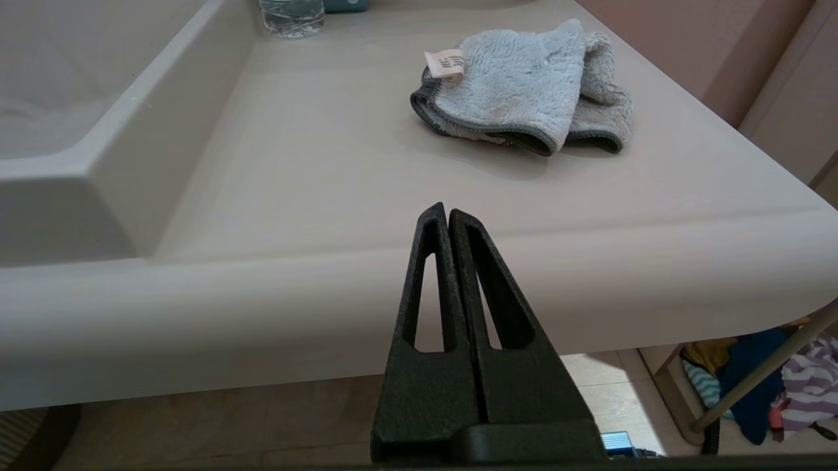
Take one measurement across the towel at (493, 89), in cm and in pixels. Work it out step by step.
Real size ~ 14.3 cm
Endpoints: (412, 94), (615, 84)
Size in pixels = sqrt((615 - 412)**2 + (94 - 84)**2) = 203 px
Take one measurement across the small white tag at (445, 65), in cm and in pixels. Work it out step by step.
Real size ~ 2.3 cm
Endpoints: (427, 65), (463, 65)
Size in pixels = 463 - 427 = 36 px
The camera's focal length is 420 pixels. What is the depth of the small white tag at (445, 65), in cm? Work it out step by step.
Depth = focal length * real size / size in pixels = 420 * 2.3 / 36 = 26.8 cm
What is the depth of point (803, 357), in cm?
91.6
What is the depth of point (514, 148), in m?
0.28
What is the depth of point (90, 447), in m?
0.93
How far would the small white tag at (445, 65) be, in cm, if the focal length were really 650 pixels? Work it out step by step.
Depth = focal length * real size / size in pixels = 650 * 2.3 / 36 = 41.5 cm
